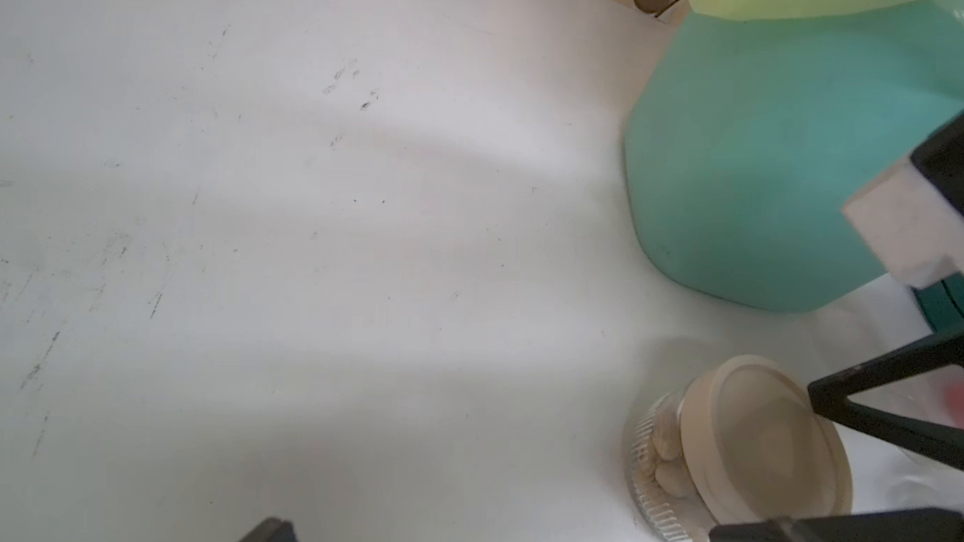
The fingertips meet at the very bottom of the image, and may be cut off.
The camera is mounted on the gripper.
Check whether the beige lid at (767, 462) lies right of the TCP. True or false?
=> true
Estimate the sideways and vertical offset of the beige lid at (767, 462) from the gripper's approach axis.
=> You'd move 10.8 centimetres to the right and 7.9 centimetres down.
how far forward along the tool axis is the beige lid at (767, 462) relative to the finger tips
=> 9.2 centimetres in the pointing direction.
